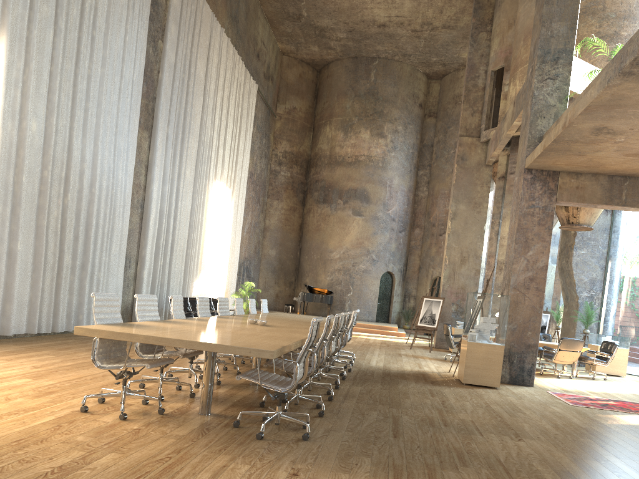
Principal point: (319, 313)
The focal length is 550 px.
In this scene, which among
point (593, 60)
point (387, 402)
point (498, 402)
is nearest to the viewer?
point (387, 402)

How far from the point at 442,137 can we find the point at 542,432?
20642 mm

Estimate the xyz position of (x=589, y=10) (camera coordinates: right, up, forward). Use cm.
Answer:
(604, 678, 1227)

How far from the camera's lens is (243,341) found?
4.54 metres

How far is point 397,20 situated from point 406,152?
5.48 meters

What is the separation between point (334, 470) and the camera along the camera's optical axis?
3.83m

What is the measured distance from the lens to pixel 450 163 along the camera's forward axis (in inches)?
931

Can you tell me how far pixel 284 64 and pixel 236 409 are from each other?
22174 mm

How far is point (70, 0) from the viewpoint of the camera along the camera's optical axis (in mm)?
9012

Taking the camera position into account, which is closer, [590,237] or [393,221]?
[590,237]

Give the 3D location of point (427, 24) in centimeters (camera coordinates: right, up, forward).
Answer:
(397, 1063, 2011)

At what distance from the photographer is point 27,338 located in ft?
29.2

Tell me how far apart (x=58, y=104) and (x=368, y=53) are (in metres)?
17.1

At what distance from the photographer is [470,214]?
1662 centimetres

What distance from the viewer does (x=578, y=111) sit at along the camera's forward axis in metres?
6.94

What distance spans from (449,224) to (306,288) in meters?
9.25

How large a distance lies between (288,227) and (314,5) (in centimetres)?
891

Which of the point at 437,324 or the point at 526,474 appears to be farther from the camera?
the point at 437,324

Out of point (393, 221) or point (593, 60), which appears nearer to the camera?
point (593, 60)

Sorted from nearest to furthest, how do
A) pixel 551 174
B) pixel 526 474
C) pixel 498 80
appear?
1. pixel 526 474
2. pixel 551 174
3. pixel 498 80

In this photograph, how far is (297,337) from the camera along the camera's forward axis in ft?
18.4

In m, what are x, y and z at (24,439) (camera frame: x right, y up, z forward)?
(-2.04, -0.87, 3.78)

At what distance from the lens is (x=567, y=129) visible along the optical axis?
7541mm
